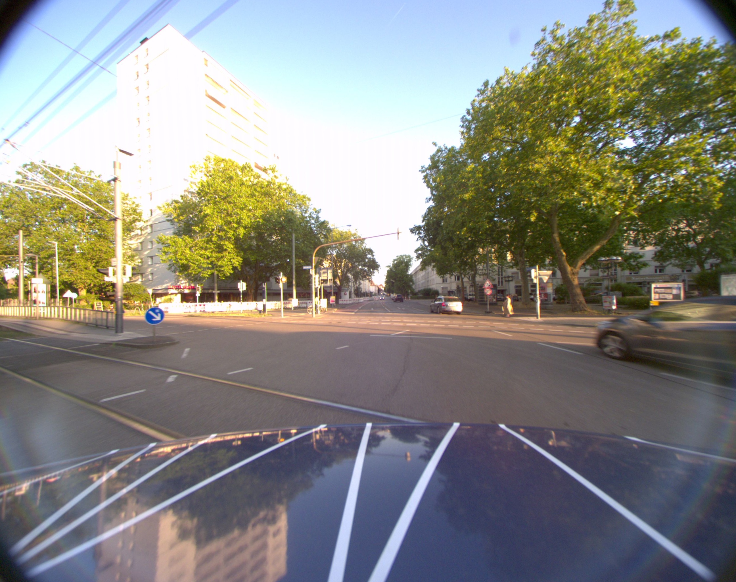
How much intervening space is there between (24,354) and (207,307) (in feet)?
93.2

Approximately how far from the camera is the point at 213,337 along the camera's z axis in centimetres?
1095

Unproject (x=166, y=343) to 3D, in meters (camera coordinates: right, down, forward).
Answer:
(-7.07, 1.74, 9.01)

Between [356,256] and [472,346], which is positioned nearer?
[472,346]

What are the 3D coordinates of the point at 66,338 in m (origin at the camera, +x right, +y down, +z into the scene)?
(-13.44, 1.95, 11.47)

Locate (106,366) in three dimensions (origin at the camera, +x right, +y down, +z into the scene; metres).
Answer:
(-6.74, 1.85, 6.63)

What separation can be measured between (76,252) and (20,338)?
116 ft

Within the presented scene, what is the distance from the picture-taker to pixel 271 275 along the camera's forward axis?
5108cm

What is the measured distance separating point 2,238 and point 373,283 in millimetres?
56076

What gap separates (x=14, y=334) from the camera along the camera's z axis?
12860 millimetres

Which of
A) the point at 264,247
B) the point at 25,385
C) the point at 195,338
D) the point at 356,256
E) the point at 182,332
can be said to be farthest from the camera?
the point at 356,256

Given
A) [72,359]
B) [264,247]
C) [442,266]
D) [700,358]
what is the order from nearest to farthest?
[700,358] → [72,359] → [264,247] → [442,266]

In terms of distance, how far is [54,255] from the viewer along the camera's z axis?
3678cm

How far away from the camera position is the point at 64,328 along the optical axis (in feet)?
47.1

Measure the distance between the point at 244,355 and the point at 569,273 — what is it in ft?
74.5

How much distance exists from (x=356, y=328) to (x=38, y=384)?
31.7 feet

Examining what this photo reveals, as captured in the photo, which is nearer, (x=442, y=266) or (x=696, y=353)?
(x=696, y=353)

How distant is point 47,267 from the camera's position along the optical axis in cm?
3886

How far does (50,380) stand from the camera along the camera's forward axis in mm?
5496

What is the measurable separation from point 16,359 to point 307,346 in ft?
27.4

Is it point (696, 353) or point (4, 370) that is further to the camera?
point (4, 370)

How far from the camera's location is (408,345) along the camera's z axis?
8.32m

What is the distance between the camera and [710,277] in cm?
2583
